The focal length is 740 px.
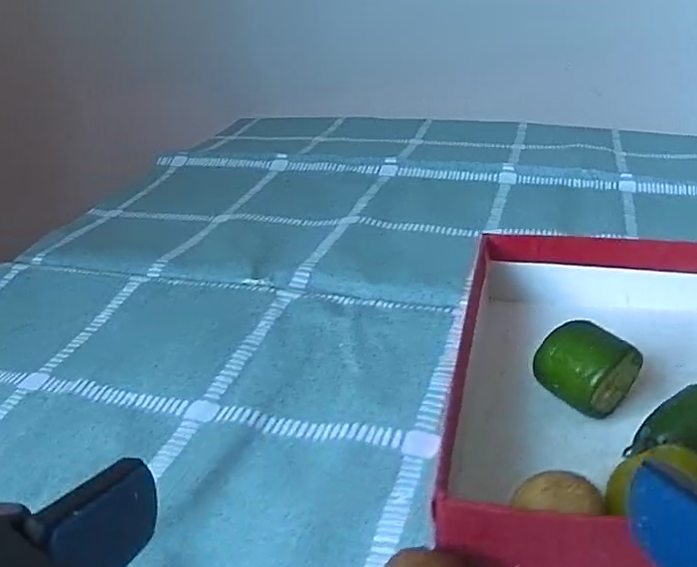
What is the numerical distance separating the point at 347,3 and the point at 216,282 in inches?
21.70

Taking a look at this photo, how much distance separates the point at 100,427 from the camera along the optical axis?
0.29 metres

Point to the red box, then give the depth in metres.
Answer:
(599, 553), 0.189 metres

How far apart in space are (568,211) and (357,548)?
1.056 ft

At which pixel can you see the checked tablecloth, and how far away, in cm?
(238,373), 32.4 cm

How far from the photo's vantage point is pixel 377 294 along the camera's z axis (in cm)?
38.4

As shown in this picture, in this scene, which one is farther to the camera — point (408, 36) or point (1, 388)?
point (408, 36)

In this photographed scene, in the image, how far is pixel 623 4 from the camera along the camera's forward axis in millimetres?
807

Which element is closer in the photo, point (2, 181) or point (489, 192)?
point (489, 192)

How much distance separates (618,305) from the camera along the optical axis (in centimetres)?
34.7

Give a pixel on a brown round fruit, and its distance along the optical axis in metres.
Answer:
(556,494), 0.202 metres

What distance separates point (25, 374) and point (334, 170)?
0.32 m

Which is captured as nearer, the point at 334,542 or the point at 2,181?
the point at 334,542

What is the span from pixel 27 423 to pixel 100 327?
83 mm

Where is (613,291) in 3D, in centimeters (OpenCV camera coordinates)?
(12.9, 0.4, 34.7)

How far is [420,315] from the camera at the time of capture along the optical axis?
361 millimetres

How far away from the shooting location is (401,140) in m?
0.66

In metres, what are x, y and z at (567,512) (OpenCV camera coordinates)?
(0.058, 0.062, 0.186)

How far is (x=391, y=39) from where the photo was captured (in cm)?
85.5

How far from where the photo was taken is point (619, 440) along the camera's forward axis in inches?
10.20
